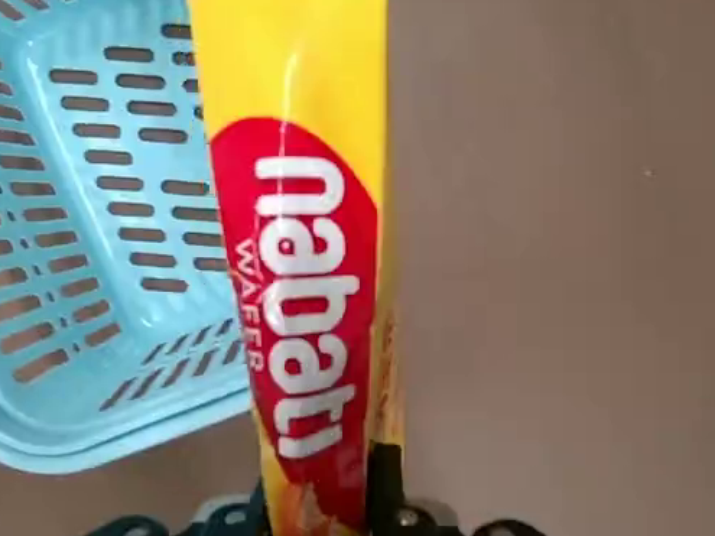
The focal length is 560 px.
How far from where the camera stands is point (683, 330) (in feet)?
1.561

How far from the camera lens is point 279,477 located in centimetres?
10.1

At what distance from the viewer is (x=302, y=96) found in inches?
3.15

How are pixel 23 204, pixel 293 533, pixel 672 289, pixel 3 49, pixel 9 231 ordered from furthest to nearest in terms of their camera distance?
1. pixel 672 289
2. pixel 3 49
3. pixel 23 204
4. pixel 9 231
5. pixel 293 533

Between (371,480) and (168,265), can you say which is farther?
(168,265)

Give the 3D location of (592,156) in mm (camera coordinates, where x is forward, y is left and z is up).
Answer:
(459, -193, 91)

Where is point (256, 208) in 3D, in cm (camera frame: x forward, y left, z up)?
(8.4, 1.5, 0.9)

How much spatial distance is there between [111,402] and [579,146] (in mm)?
394

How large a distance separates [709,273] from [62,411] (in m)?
0.501

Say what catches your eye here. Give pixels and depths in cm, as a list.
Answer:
- basket (33, 211): 39.3 cm
- box (308, 285): 8.8 cm

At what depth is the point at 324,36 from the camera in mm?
78

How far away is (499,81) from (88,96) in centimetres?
32.3

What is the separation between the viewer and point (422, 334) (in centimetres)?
47.0

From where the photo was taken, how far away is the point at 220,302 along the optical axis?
46.2cm

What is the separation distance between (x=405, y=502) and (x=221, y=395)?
194mm

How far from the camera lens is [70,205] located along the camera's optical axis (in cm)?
43.8

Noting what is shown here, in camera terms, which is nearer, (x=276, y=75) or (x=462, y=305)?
(x=276, y=75)

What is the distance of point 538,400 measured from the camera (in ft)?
1.573
